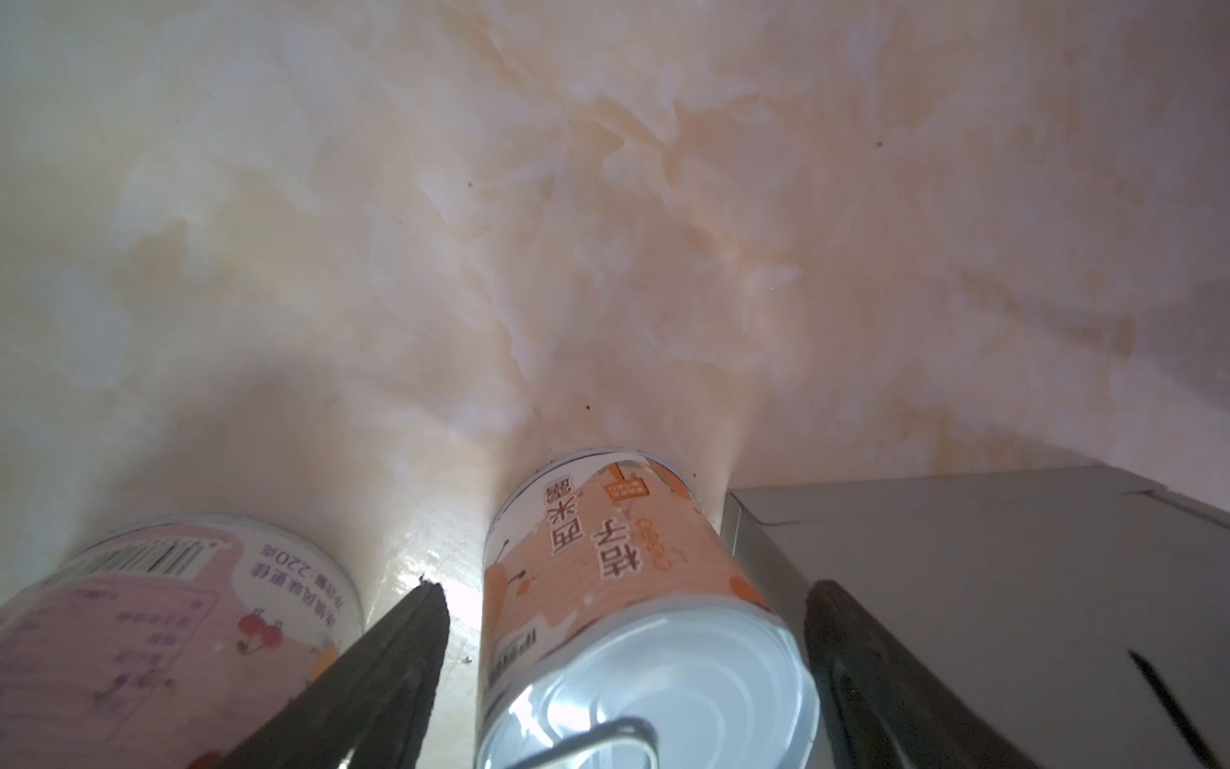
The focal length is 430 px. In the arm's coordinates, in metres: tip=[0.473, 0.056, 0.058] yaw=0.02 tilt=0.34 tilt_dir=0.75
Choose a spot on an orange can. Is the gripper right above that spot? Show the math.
Orange can: at (619, 578)
Where the gripper would land: (618, 613)
Offset right in the picture ≈ -0.001 m
Offset up in the picture ≈ 0.012 m
Picture right, in the arm's axes = (cos(yaw), sin(yaw)) = (cos(0.02), sin(0.02)) = (1.000, 0.020)
Picture up, in the arm's axes = (-sin(yaw), cos(yaw)) = (-0.020, 1.000)
Move = offset right × picture right + offset up × picture up = -0.001 × (1.000, 0.020) + 0.012 × (-0.020, 1.000) = (-0.001, 0.012) m
New position = tip + move = (0.473, 0.056) + (-0.001, 0.012) = (0.472, 0.068) m
Length of the move = √((-0.001)² + 0.012²) = 0.012 m
Lined up (within 0.02 m)? 0.012 < 0.02, so yes
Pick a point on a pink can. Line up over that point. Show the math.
Pink can: at (167, 619)
Where the gripper would land: (618, 613)
Offset right in the picture ≈ -0.088 m
Offset up in the picture ≈ 0.006 m
Picture right, in the arm's axes = (cos(yaw), sin(yaw)) = (cos(0.02), sin(0.02)) = (1.000, 0.020)
Picture up, in the arm's axes = (-sin(yaw), cos(yaw)) = (-0.020, 1.000)
Move = offset right × picture right + offset up × picture up = -0.088 × (1.000, 0.020) + 0.006 × (-0.020, 1.000) = (-0.088, 0.004) m
New position = tip + move = (0.473, 0.056) + (-0.088, 0.004) = (0.385, 0.060) m
Length of the move = √((-0.088)² + 0.004²) = 0.088 m
Lined up before the move (within 0.02 m)? 0.088 ≥ 0.02, so no
